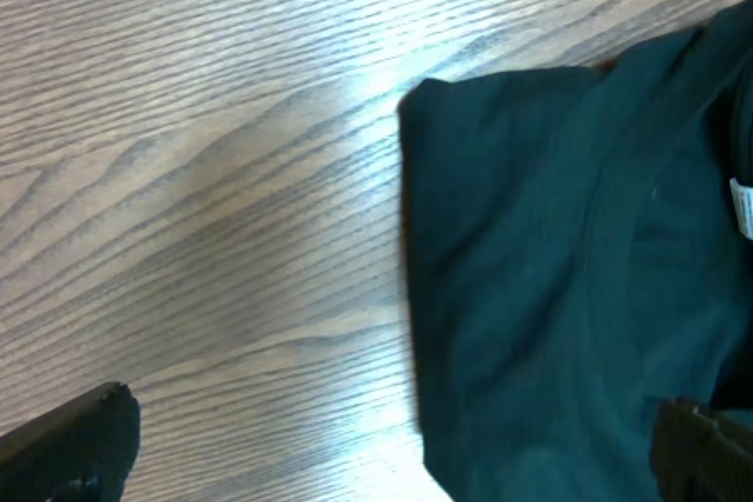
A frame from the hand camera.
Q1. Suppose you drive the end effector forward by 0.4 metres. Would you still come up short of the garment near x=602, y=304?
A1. no

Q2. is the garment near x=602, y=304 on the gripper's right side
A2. yes

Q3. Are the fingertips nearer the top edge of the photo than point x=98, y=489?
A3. yes

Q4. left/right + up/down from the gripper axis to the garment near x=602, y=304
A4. 0.106 metres to the right and 0.089 metres down

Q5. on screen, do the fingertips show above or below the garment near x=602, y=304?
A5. below

